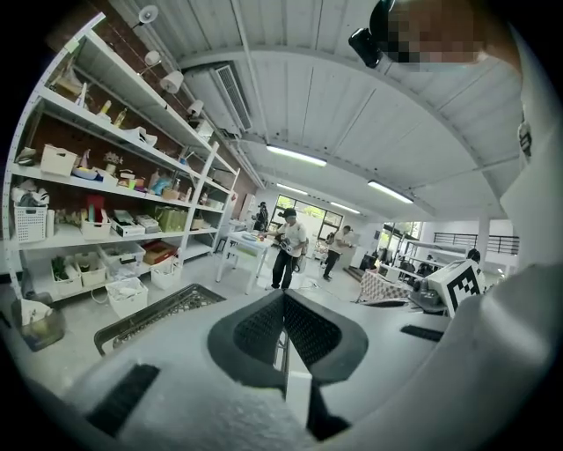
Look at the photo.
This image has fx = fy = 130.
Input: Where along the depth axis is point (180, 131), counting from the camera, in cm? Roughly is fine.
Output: 118 cm
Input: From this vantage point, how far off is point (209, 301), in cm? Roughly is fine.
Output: 60 cm
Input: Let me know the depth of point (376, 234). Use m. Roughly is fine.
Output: 5.08 m
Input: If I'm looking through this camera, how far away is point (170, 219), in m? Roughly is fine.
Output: 1.36 m
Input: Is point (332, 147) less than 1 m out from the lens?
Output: no
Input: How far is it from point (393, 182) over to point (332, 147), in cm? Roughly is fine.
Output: 177 cm
